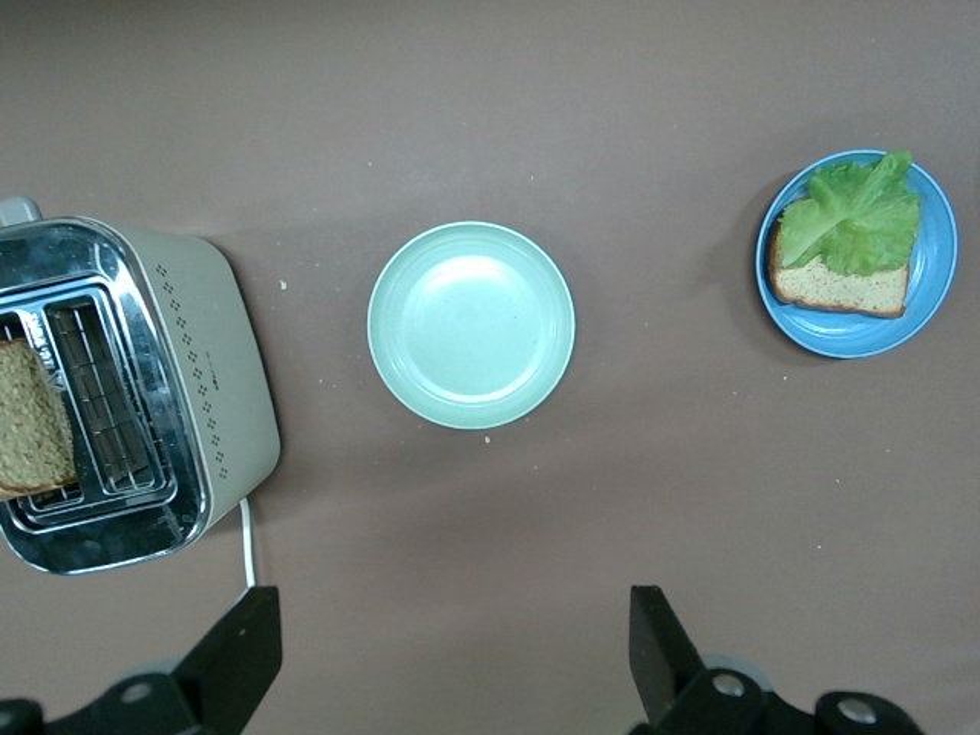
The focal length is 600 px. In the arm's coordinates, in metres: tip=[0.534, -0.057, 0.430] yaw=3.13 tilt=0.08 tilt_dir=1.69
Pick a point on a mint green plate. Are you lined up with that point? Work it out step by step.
Mint green plate: pixel (470, 314)
Where the gripper would land: (480, 363)
Offset right in the picture ≈ -0.009 m
Offset up in the picture ≈ 0.048 m
Picture right, in the arm's axes = (cos(yaw), sin(yaw)) = (cos(3.13), sin(3.13)) = (-1.000, 0.012)
Picture up, in the arm's axes = (-sin(yaw), cos(yaw)) = (-0.012, -1.000)
Move = offset right * picture right + offset up * picture up = -0.009 * (-1.000, 0.012) + 0.048 * (-0.012, -1.000) = (0.008, -0.048) m
Target = tip + move = (0.534, -0.057) + (0.008, -0.048) = (0.542, -0.105) m
Distance to move = sqrt(0.008^2 + (-0.048)^2) = 0.049 m
Lined up (within 0.02 m)? 0.049 >= 0.02, so no
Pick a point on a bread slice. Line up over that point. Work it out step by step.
Bread slice: pixel (35, 432)
Where the gripper would land: (480, 363)
Offset right in the picture ≈ -0.307 m
Offset up in the picture ≈ -0.015 m
Picture right, in the arm's axes = (cos(yaw), sin(yaw)) = (cos(3.13), sin(3.13)) = (-1.000, 0.012)
Picture up, in the arm's axes = (-sin(yaw), cos(yaw)) = (-0.012, -1.000)
Move = offset right * picture right + offset up * picture up = -0.307 * (-1.000, 0.012) + (-0.015) * (-0.012, -1.000) = (0.307, 0.011) m
Target = tip + move = (0.534, -0.057) + (0.307, 0.011) = (0.841, -0.046) m
Distance to move = sqrt(0.307^2 + 0.011^2) = 0.307 m
Lined up before the move (within 0.02 m)? 0.307 >= 0.02, so no
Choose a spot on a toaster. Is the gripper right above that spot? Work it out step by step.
Toaster: pixel (130, 314)
Where the gripper would land: (480, 363)
Offset right in the picture ≈ -0.236 m
Offset up in the picture ≈ 0.065 m
Picture right, in the arm's axes = (cos(yaw), sin(yaw)) = (cos(3.13), sin(3.13)) = (-1.000, 0.012)
Picture up, in the arm's axes = (-sin(yaw), cos(yaw)) = (-0.012, -1.000)
Move = offset right * picture right + offset up * picture up = -0.236 * (-1.000, 0.012) + 0.065 * (-0.012, -1.000) = (0.235, -0.068) m
Target = tip + move = (0.534, -0.057) + (0.235, -0.068) = (0.769, -0.125) m
Distance to move = sqrt(0.235^2 + (-0.068)^2) = 0.245 m
Lined up (within 0.02 m)? 0.245 >= 0.02, so no
